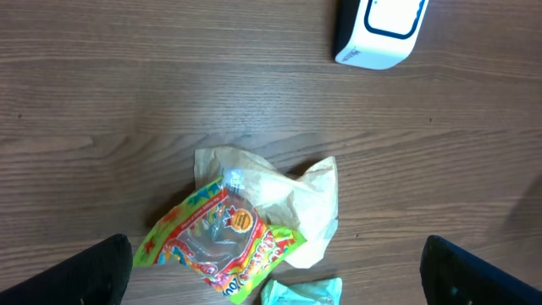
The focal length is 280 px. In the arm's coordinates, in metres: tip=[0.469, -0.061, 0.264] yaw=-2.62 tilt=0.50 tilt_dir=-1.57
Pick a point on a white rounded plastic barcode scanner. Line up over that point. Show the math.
White rounded plastic barcode scanner: at (378, 24)
Where the gripper would land: (220, 177)
Error right in the picture ≈ 0.185 m
Error up in the picture ≈ 0.184 m
Picture right, in the arm's axes = (cos(yaw), sin(yaw)) = (cos(-2.62), sin(-2.62)) = (-0.867, -0.498)
Picture up, in the arm's axes = (-sin(yaw), cos(yaw)) = (0.498, -0.867)
Move = error right × picture right + error up × picture up = 0.185 × (-0.867, -0.498) + 0.184 × (0.498, -0.867) = (-0.069, -0.252) m
Target = tip + move = (0.469, -0.061) + (-0.069, -0.252) = (0.400, -0.313) m
Distance to move = √((-0.069)² + (-0.252)²) = 0.261 m
Lined up before the move (within 0.02 m)? 0.261 ≥ 0.02, so no
